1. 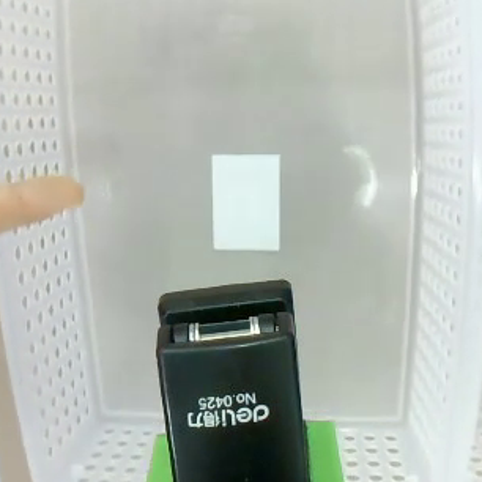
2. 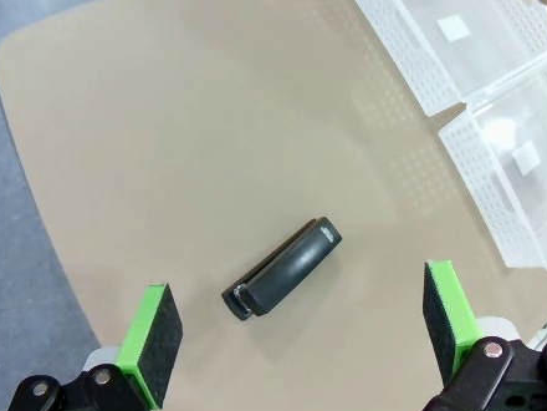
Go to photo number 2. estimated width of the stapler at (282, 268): 0.036 m
